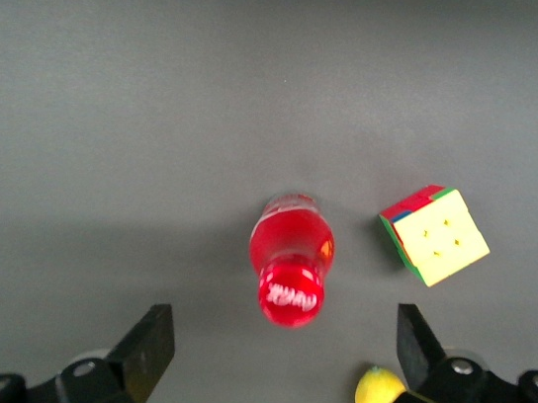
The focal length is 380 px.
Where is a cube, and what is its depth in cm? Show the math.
Pixel: (433, 236)
Endpoints: (413, 194), (456, 271)
Size in pixels = √((456 − 413)² + (271 − 194)²) = 88 px
True size ≈ 7.0 cm
Distance = focal length × true size / size in pixels = 380 × 7.0 / 88 = 30.2 cm
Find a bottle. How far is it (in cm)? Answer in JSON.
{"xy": [292, 265], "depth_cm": 15.9}
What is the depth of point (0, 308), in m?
0.331
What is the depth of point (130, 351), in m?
0.109
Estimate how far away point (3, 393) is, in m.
0.090
